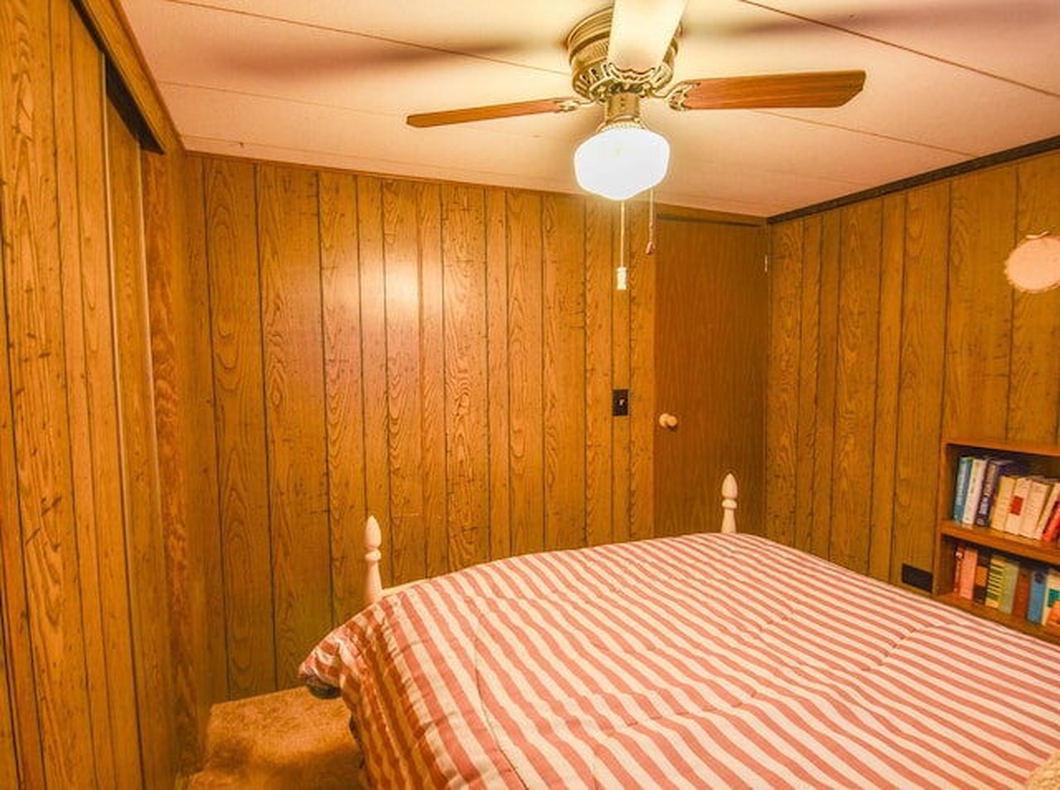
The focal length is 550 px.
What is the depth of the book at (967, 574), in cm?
216.4
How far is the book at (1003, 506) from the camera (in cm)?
205.3
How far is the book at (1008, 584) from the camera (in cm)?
202.7
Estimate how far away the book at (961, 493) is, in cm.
217.4
